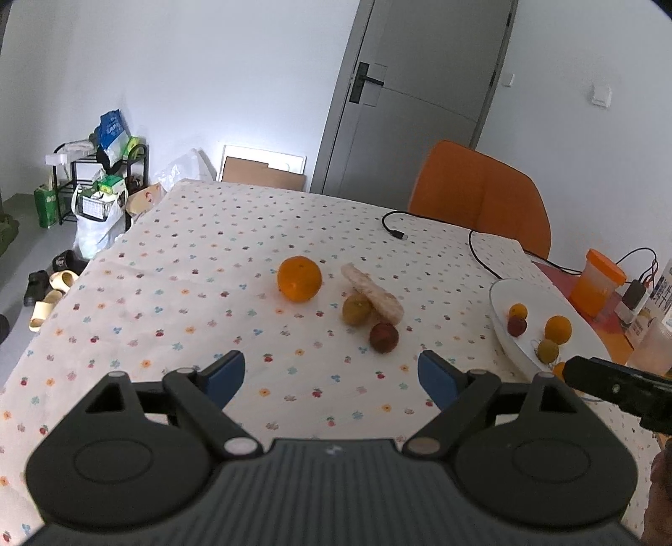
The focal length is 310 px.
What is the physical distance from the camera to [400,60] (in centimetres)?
134.1

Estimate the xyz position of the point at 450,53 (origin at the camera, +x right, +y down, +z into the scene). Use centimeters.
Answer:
(64.4, -126.6, 131.3)

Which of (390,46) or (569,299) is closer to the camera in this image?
(569,299)

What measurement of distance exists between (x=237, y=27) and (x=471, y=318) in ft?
5.717

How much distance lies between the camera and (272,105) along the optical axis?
1.459m

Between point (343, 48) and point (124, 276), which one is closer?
point (124, 276)

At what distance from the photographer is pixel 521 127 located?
1.225 metres

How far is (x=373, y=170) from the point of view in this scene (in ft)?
5.549

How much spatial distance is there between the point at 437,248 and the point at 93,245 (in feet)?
5.228

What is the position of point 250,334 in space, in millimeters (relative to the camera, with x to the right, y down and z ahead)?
(-69, 44, 247)

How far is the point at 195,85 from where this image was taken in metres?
1.330

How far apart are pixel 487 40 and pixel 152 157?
6.838 ft

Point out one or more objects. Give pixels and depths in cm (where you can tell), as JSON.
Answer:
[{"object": "orange chair", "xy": [483, 193], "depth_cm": 78.9}, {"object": "black cable", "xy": [471, 245]}, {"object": "orange-lidded jar", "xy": [599, 281], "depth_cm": 43.2}, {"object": "yellow-green fruit", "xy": [356, 310], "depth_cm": 27.7}, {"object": "dark red fruit", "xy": [383, 337], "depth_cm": 25.9}, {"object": "peeled pomelo wedge", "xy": [373, 293], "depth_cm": 28.2}]

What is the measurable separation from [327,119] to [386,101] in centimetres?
33.5

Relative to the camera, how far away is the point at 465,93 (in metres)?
1.449

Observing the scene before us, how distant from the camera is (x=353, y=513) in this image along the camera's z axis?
0.135ft

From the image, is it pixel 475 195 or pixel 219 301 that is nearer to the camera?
pixel 219 301

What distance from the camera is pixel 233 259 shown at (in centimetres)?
32.5
